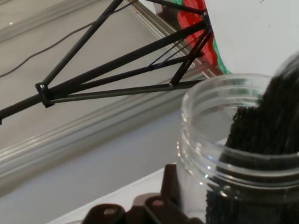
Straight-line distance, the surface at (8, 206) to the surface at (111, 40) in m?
1.09

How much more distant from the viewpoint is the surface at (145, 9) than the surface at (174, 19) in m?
0.38

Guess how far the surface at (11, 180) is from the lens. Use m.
1.17

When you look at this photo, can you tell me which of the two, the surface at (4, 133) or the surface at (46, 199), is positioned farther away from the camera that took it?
surface at (4, 133)

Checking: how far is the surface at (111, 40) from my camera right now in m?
1.98

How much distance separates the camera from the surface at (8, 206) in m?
1.10

